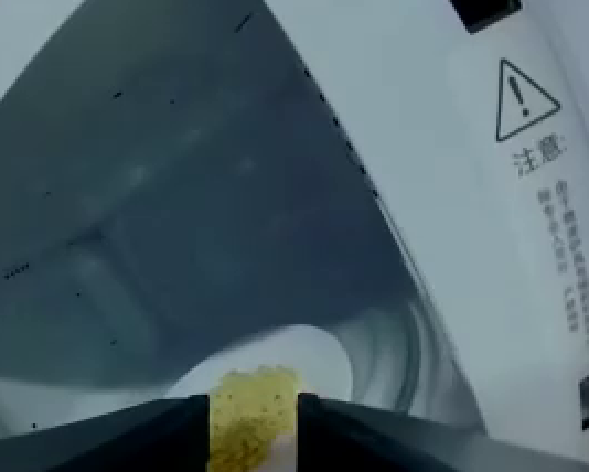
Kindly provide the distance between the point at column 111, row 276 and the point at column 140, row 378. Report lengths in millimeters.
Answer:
120 millimeters.
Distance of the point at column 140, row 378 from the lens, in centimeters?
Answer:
30.8 centimeters.
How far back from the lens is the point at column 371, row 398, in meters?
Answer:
0.158 meters.
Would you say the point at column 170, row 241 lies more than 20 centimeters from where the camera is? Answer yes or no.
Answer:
Yes.
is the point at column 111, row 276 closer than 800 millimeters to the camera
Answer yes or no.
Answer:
Yes.
